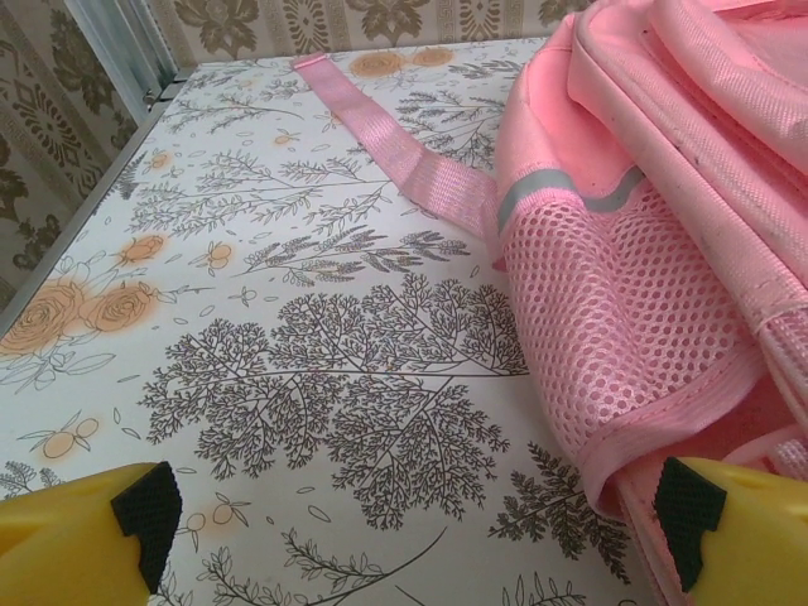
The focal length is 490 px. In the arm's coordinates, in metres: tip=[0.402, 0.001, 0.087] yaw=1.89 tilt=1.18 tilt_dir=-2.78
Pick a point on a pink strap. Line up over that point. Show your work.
Pink strap: at (398, 145)
Spot straight below the gripper: (440, 574)
Error right in the picture ≈ -0.014 m
Error up in the picture ≈ 0.224 m
Picture right, in the arm's axes = (cos(yaw), sin(yaw)) = (cos(1.89), sin(1.89)) = (-0.314, 0.949)
Picture up, in the arm's axes = (-sin(yaw), cos(yaw)) = (-0.949, -0.314)
Move = error right · picture right + error up · picture up = -0.014 · (-0.314, 0.949) + 0.224 · (-0.949, -0.314) = (-0.208, -0.084) m
Target = tip + move = (0.402, 0.001) + (-0.208, -0.084) = (0.194, -0.083) m
Length of the move = √((-0.208)² + (-0.084)²) = 0.224 m
Already lined up (within 0.02 m)? 0.224 ≥ 0.02, so no
